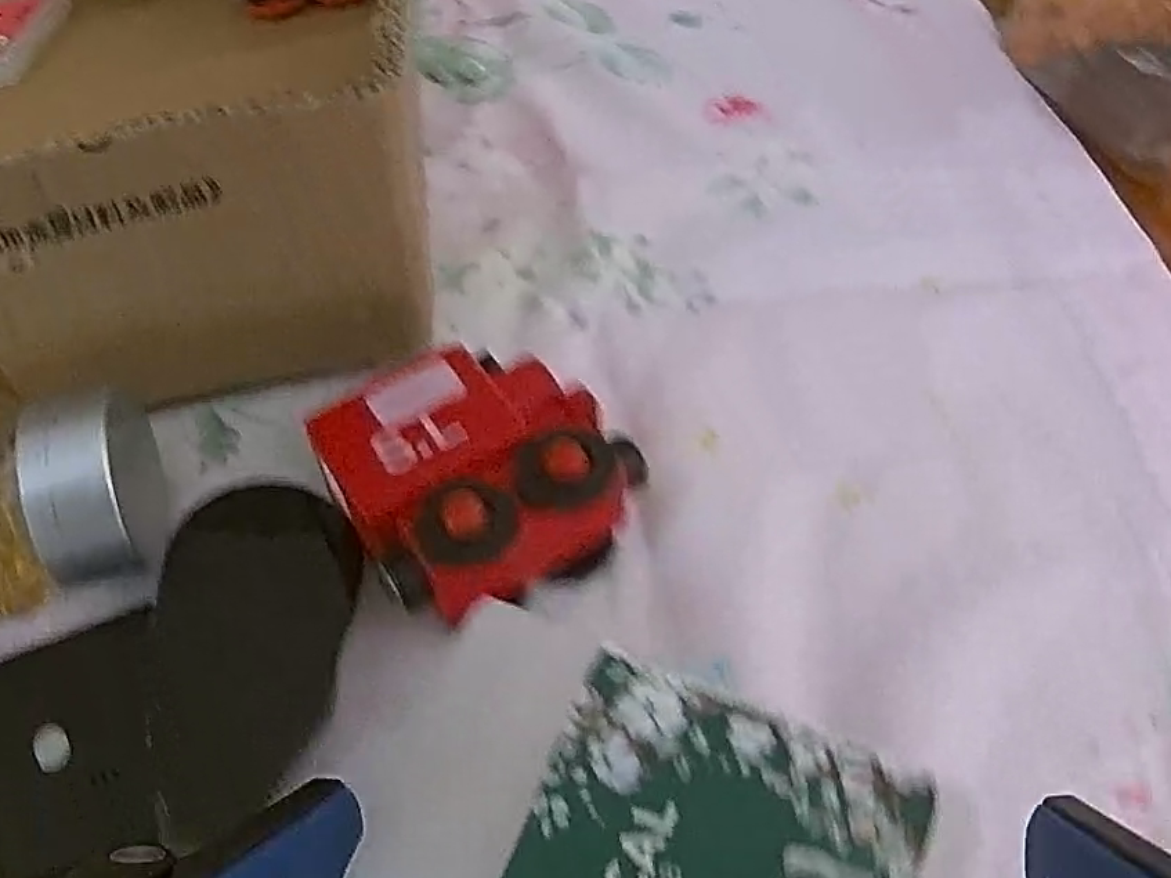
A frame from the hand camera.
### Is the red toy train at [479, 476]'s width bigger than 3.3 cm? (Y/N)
Y

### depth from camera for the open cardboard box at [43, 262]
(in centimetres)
16.2 cm

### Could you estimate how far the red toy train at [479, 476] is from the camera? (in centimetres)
18.5 cm

